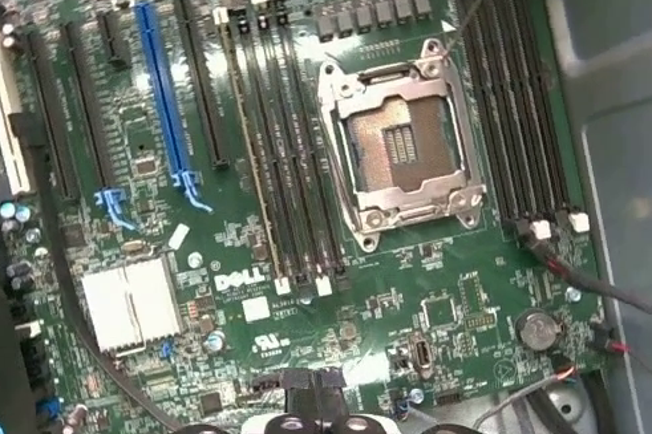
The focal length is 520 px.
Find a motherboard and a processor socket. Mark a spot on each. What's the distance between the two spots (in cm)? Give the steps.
Motherboard: pixel (310, 138), depth ≈ 27.6 cm
Processor socket: pixel (395, 118), depth ≈ 27.7 cm
Difference across the image ≈ 4.6 cm
Depth difference = 27.7 - 27.6 = 0.1 cm
Distance = √(difference across the image² + depth difference²) = √(4.6² + 0.1²) = 4.6 cm
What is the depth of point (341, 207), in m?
0.281
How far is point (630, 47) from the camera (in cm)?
22.7
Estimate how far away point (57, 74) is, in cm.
27.8
